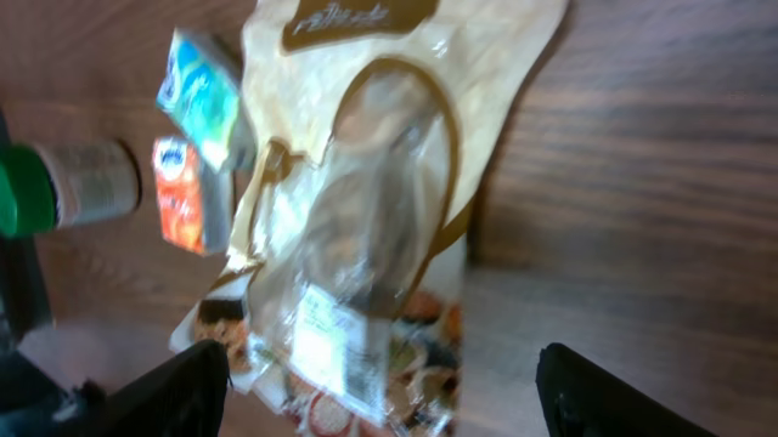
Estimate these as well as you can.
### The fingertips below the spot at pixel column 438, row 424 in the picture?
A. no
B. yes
A

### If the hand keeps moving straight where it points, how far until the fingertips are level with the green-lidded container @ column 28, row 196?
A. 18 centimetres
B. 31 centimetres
A

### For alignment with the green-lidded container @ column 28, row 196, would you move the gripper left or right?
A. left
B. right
A

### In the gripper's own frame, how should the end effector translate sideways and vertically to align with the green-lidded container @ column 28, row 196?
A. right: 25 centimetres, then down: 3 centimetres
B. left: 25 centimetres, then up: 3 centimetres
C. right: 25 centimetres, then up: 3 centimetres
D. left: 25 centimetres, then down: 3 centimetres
D

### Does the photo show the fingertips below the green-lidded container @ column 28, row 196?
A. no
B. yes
B

